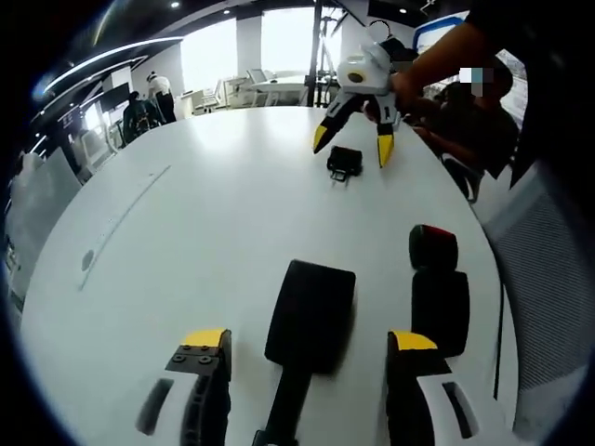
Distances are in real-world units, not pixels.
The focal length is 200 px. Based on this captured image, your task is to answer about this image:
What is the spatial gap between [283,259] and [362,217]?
10.0 centimetres

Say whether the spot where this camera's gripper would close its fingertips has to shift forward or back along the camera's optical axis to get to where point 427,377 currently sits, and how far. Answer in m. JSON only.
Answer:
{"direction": "back", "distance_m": 0.062}

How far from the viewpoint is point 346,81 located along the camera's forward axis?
225mm

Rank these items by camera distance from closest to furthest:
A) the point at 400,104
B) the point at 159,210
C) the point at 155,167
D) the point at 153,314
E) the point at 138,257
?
the point at 153,314 → the point at 138,257 → the point at 159,210 → the point at 400,104 → the point at 155,167

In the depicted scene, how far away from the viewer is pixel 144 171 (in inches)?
11.71

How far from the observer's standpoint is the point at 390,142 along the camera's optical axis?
0.805 feet

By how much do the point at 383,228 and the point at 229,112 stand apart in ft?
2.16

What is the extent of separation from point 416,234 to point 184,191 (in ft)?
0.98

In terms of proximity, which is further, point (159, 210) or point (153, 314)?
point (159, 210)

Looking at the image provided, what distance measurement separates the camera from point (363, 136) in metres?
0.39

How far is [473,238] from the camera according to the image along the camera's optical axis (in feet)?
0.65

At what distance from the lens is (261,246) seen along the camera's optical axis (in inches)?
7.20

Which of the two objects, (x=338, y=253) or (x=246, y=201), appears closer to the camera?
(x=338, y=253)

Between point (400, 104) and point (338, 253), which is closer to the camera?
point (338, 253)

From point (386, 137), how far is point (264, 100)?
87.70 inches

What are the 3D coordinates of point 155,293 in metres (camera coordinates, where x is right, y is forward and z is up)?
(-0.144, 0.143, -0.052)

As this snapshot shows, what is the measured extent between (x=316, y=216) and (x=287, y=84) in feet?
6.58

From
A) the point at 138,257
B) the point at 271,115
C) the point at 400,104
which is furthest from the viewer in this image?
the point at 271,115

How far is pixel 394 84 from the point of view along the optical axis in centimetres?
21.9

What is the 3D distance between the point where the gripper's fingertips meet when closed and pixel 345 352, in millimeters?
35

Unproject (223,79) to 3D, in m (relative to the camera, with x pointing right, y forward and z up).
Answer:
(-1.809, 2.980, 3.480)

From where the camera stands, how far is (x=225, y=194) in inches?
9.23

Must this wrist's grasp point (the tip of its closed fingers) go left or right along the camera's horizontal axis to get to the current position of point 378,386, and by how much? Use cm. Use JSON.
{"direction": "right", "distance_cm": 4.8}

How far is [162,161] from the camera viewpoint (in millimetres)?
321

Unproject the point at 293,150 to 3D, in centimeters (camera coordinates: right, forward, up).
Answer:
(-2.2, 31.9, 15.4)

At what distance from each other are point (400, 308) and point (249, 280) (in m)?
0.13

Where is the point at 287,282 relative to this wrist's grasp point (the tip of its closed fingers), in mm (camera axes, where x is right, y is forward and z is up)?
(-16, 12, 29)
